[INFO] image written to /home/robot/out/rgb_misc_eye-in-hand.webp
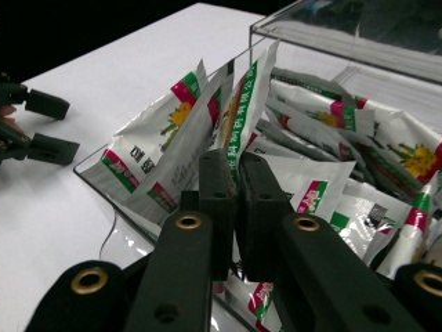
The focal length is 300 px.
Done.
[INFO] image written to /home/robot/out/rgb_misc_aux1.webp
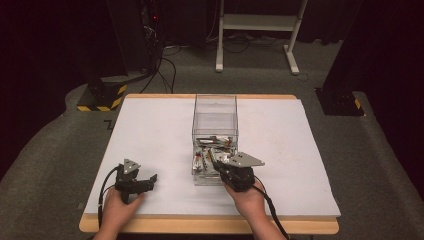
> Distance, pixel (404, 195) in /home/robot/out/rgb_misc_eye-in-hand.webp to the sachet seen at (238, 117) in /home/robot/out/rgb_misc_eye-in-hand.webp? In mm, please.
I get 109 mm.
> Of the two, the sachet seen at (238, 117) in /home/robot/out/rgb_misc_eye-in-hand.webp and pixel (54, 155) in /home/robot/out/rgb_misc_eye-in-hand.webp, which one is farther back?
The farther one is pixel (54, 155) in /home/robot/out/rgb_misc_eye-in-hand.webp.
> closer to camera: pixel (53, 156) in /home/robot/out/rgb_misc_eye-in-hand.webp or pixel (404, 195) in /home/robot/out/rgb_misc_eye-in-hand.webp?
Pixel (404, 195) in /home/robot/out/rgb_misc_eye-in-hand.webp is the nearer one.
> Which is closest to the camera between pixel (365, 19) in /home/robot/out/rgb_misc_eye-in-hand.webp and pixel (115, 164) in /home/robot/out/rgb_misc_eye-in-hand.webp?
Going with pixel (115, 164) in /home/robot/out/rgb_misc_eye-in-hand.webp.
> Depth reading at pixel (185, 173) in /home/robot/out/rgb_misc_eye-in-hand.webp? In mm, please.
157 mm.
